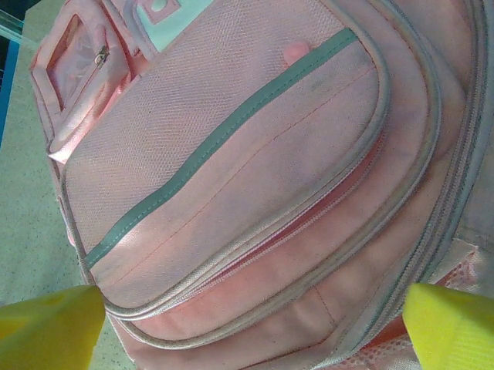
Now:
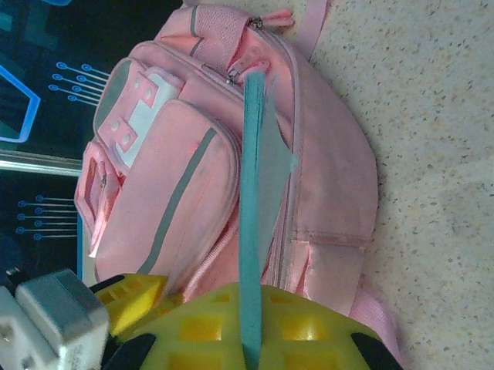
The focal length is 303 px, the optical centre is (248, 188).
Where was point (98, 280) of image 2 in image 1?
[67, 194]
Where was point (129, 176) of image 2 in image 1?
[156, 61]
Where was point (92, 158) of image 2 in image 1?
[76, 16]
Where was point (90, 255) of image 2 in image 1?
[52, 156]
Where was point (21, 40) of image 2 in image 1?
out of view
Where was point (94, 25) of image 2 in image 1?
out of view
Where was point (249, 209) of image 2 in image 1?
moved
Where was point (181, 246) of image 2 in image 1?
[251, 188]
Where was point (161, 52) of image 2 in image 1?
out of view
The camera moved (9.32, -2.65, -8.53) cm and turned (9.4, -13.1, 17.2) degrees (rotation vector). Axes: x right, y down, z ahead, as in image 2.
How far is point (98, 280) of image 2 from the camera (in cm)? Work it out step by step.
In image 1: (67, 194)
Lens distortion: small
With the camera's turn undone = (67, 194) rotated by (-9.4, 13.1, -17.2) degrees = (162, 281)
Disparity in x = 162 − 98 = 64 px
Pixels from centre = 162 − 248 = -86 px
Depth = (focal length × move right − pixels from centre × move ahead) / disparity = (303 × 9.32 − (-86) × (-8.53)) / 64 = (2823.96 − 733.58) / 64 = 2090.38 / 64 = 32.7 cm
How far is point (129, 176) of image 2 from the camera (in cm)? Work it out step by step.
In image 1: (156, 61)
Lens distortion: small
With the camera's turn undone = (156, 61) rotated by (-9.4, 13.1, -17.2) degrees = (207, 140)
Disparity in x = 207 − 129 = 78 px
Pixels from centre = 207 − 248 = -41 px
Depth = (focal length × move right − pixels from centre × move ahead) / disparity = (303 × 9.32 − (-41) × (-8.53)) / 78 = (2823.96 − 349.73) / 78 = 2474.23 / 78 = 31.7 cm
